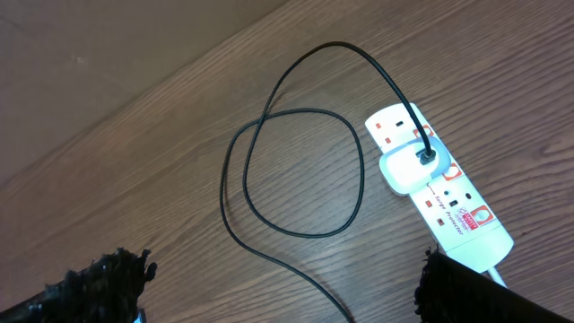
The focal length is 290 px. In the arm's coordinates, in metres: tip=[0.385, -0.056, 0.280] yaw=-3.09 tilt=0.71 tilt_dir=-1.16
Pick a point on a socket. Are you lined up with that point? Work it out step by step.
Socket: pixel (439, 183)
Spot straight below the gripper: (351, 239)
Gap right in the picture ≈ 0.101 m
Gap up in the picture ≈ 0.063 m
Picture right, in the arm's axes = (cos(yaw), sin(yaw)) = (cos(-3.09), sin(-3.09)) = (-0.999, -0.052)
Picture up, in the arm's axes = (-sin(yaw), cos(yaw)) = (0.052, -0.999)
Move = gap right × picture right + gap up × picture up = 0.101 × (-0.999, -0.052) + 0.063 × (0.052, -0.999) = (-0.098, -0.068) m
New position = tip + move = (0.385, -0.056) + (-0.098, -0.068) = (0.287, -0.124) m
Length of the move = √((-0.098)² + (-0.068)²) = 0.119 m
Lined up (within 0.02 m)? 0.119 ≥ 0.02, so no
